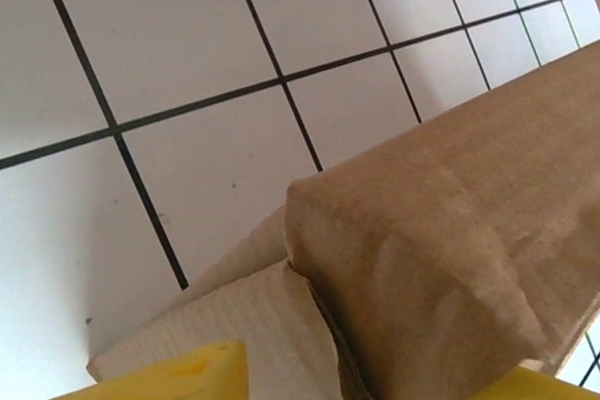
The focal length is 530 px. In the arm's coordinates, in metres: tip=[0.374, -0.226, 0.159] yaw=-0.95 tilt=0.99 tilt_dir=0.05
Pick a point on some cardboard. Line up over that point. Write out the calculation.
Cardboard: at (468, 245)
Spot straight below the gripper: (332, 368)
Gap right in the image ≈ 0.003 m
Gap up in the image ≈ 0.018 m
Image right, in the arm's axes = (cos(yaw), sin(yaw)) = (cos(-0.95), sin(-0.95)) = (0.582, -0.813)
Image up, in the arm's axes = (-sin(yaw), cos(yaw)) = (0.813, 0.582)
Move = gap right × image right + gap up × image up = 0.003 × (0.582, -0.813) + 0.018 × (0.813, 0.582) = (0.016, 0.008) m
New position = tip + move = (0.374, -0.226) + (0.016, 0.008) = (0.390, -0.218) m
Distance to move = √(0.016² + 0.008²) = 0.018 m
Lined up before moving (within 0.02 m)? 0.018 < 0.02, so yes
